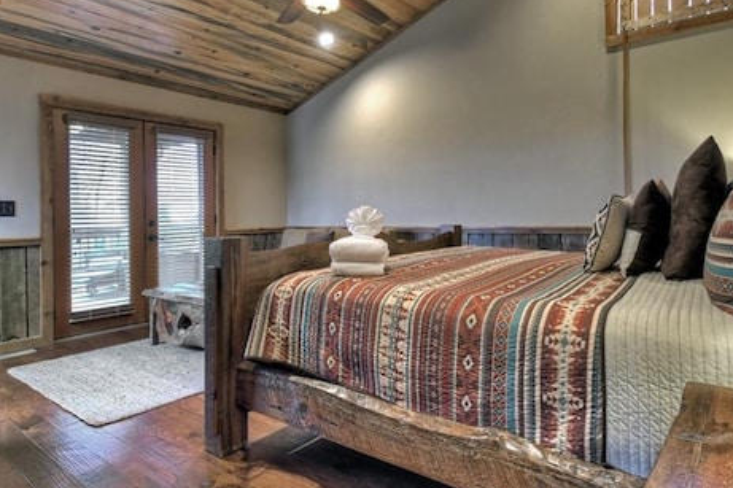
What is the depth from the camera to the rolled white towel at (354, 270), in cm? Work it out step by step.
Edge pixels: (330, 269), (385, 269)
Physical span parallel to the image plane ~ 22.7 cm
Span in pixels = 385 - 330 = 55 px
Focal length ~ 450 px
Distance from the camera = focal length * physical span / span in pixels = 450 * 22.7 / 55 = 185.7 cm
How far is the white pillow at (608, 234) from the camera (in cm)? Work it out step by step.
Edge pixels: (615, 195), (598, 272)
Physical span parallel to the image plane ~ 34.9 cm
Span in pixels = sqrt((615 - 598)**2 + (272 - 195)**2) = 79 px
Distance from the camera = focal length * physical span / span in pixels = 450 * 34.9 / 79 = 198.8 cm
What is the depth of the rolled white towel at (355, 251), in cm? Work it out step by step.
Edge pixels: (328, 248), (389, 250)
Physical span parallel to the image plane ~ 25.0 cm
Span in pixels = sqrt((389 - 328)**2 + (250 - 248)**2) = 61 px
Distance from the camera = focal length * physical span / span in pixels = 450 * 25.0 / 61 = 184.4 cm
